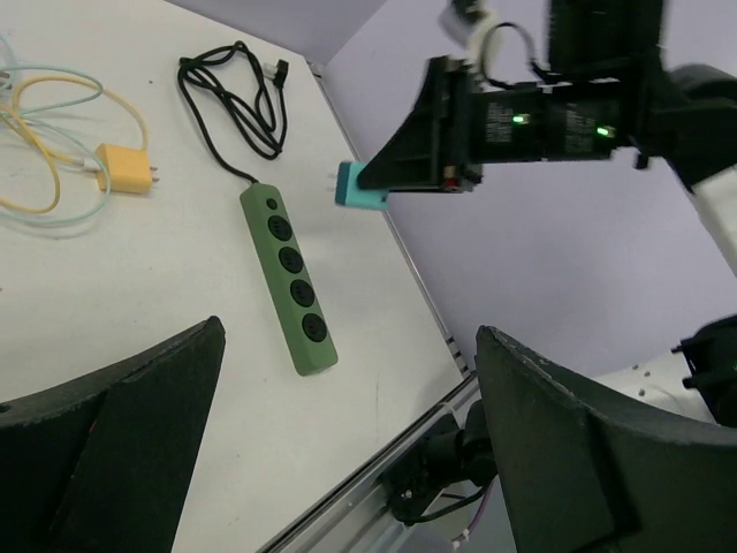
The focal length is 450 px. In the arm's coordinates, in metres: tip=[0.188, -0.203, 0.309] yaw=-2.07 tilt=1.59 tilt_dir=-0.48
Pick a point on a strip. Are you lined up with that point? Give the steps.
Strip: pixel (290, 281)
Spot straight below the gripper: (46, 499)
Error right in the picture ≈ 0.145 m
Error up in the picture ≈ 0.268 m
Picture right, in the arm's axes = (cos(yaw), sin(yaw)) = (cos(-2.07), sin(-2.07)) = (-0.479, -0.878)
Picture up, in the arm's axes = (-sin(yaw), cos(yaw)) = (0.878, -0.479)
Move = error right * picture right + error up * picture up = 0.145 * (-0.479, -0.878) + 0.268 * (0.878, -0.479) = (0.166, -0.256) m
Target = tip + move = (0.188, -0.203) + (0.166, -0.256) = (0.354, -0.459) m
Length of the move = sqrt(0.166^2 + (-0.256)^2) = 0.305 m
Lined up (within 0.02 m)? 0.305 >= 0.02, so no
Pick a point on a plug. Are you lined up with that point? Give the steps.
Plug: pixel (363, 190)
Spot straight below the gripper: (46, 499)
Error right in the picture ≈ 0.096 m
Error up in the picture ≈ 0.247 m
Picture right, in the arm's axes = (cos(yaw), sin(yaw)) = (cos(-2.07), sin(-2.07)) = (-0.479, -0.878)
Picture up, in the arm's axes = (-sin(yaw), cos(yaw)) = (0.878, -0.479)
Move = error right * picture right + error up * picture up = 0.096 * (-0.479, -0.878) + 0.247 * (0.878, -0.479) = (0.171, -0.203) m
Target = tip + move = (0.188, -0.203) + (0.171, -0.203) = (0.359, -0.406) m
Length of the move = sqrt(0.171^2 + (-0.203)^2) = 0.265 m
Lined up (within 0.02 m)? 0.265 >= 0.02, so no
